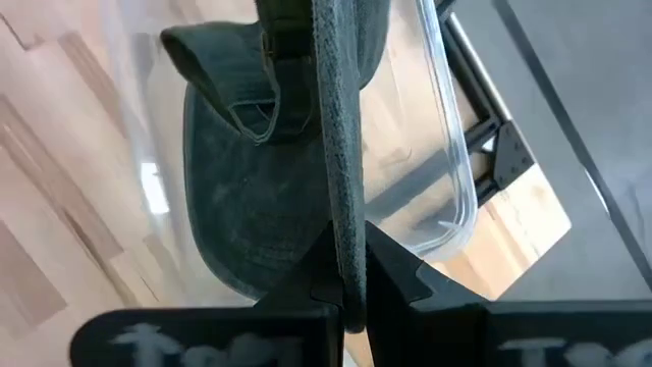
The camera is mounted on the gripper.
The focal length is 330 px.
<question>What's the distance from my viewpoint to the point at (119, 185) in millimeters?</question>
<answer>Estimated at 289mm.</answer>
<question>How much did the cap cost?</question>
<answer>Can't tell from the photo.</answer>
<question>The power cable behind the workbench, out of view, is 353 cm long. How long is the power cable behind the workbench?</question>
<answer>The power cable behind the workbench is 353 cm long.</answer>
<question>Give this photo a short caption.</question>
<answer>Gripper holding a cap over a clear bin</answer>
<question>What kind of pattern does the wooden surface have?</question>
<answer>Light and darker wood strips</answer>
